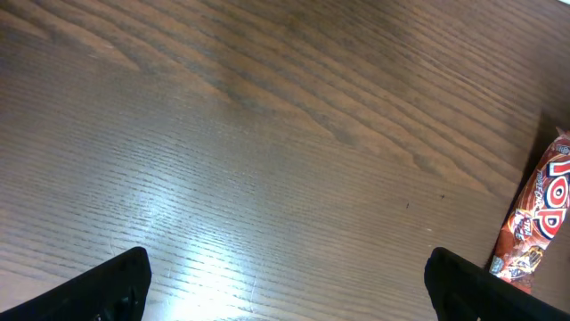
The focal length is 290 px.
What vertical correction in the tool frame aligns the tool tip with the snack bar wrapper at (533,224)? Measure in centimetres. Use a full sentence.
The TCP, moving up or down in the tool frame to center on the snack bar wrapper at (533,224), needs to go 11.0 cm down.
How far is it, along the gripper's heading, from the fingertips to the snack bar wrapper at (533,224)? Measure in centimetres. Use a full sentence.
Moving straight along its axis, the tool tip reaches the level of the snack bar wrapper at (533,224) after 15.8 cm.
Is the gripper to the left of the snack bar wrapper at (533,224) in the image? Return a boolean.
true
